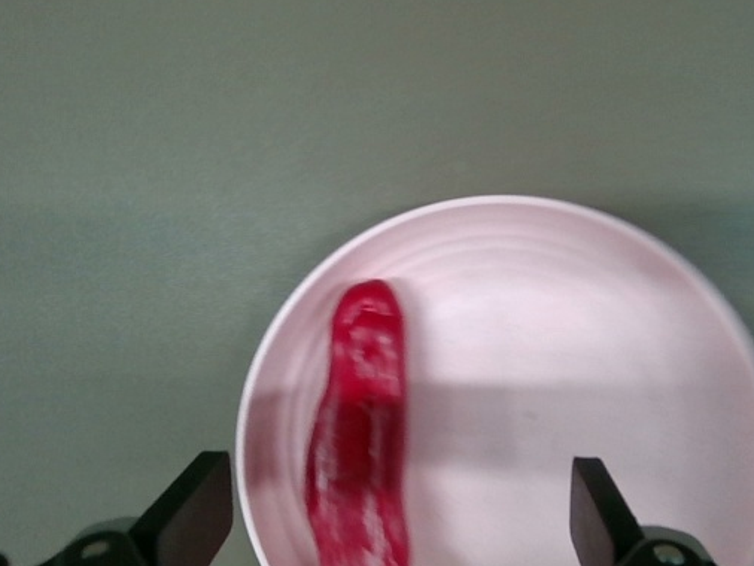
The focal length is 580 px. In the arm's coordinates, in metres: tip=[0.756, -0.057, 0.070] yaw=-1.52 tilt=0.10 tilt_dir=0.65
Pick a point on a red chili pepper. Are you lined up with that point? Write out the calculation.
Red chili pepper: at (355, 452)
Spot straight below the gripper: (423, 424)
Gap right in the image ≈ -0.022 m
Gap up in the image ≈ -0.003 m
Image right, in the arm's axes = (cos(yaw), sin(yaw)) = (cos(-1.52), sin(-1.52)) = (0.051, -0.999)
Image up, in the arm's axes = (-sin(yaw), cos(yaw)) = (0.999, 0.051)
Move = gap right * image right + gap up * image up = -0.022 * (0.051, -0.999) + (-0.003) * (0.999, 0.051) = (-0.004, 0.022) m
New position = tip + move = (0.756, -0.057) + (-0.004, 0.022) = (0.752, -0.035) m
Distance to move = sqrt((-0.004)^2 + 0.022^2) = 0.022 m
Lined up (within 0.02 m)? 0.022 >= 0.02, so no
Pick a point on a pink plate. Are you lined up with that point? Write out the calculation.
Pink plate: at (568, 338)
Spot straight below the gripper: (423, 424)
Gap right in the image ≈ 0.059 m
Gap up in the image ≈ 0.034 m
Image right, in the arm's axes = (cos(yaw), sin(yaw)) = (cos(-1.52), sin(-1.52)) = (0.051, -0.999)
Image up, in the arm's axes = (-sin(yaw), cos(yaw)) = (0.999, 0.051)
Move = gap right * image right + gap up * image up = 0.059 * (0.051, -0.999) + 0.034 * (0.999, 0.051) = (0.037, -0.057) m
New position = tip + move = (0.756, -0.057) + (0.037, -0.057) = (0.793, -0.114) m
Distance to move = sqrt(0.037^2 + (-0.057)^2) = 0.068 m
Lined up (within 0.02 m)? 0.068 >= 0.02, so no
